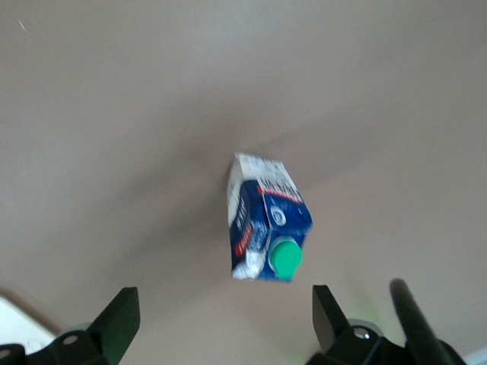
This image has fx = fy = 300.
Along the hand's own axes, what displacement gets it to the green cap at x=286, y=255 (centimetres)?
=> 5.1 cm right, 2.1 cm down, 11.2 cm forward
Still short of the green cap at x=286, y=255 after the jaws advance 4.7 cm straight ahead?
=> yep
